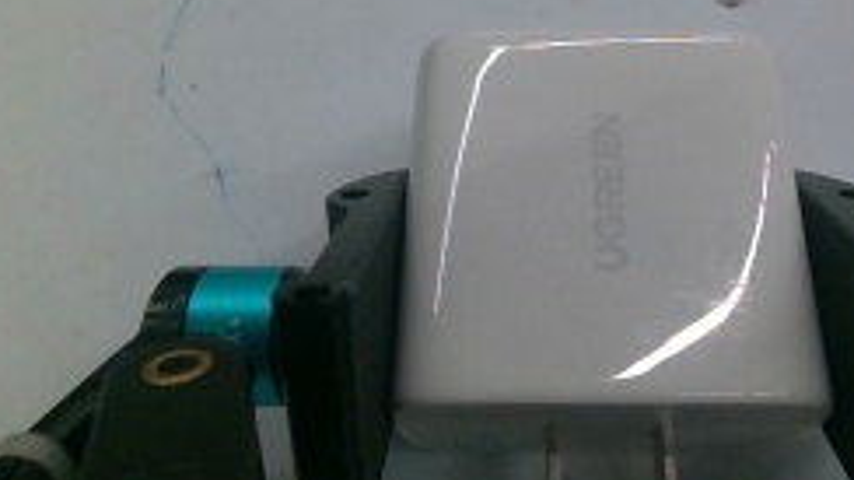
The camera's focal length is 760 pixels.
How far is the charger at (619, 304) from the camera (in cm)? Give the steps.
Real span ≈ 4.4 cm
Opposite edges: (405, 301), (814, 308)
Span in pixels = √((814 − 405)² + (308 − 301)²) = 409 px
Distance from the camera = focal length × real span / span in pixels = 760 × 4.4 / 409 = 8.2 cm
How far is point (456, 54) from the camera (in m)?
0.095
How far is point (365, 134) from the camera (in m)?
0.124
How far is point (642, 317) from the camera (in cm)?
8.0
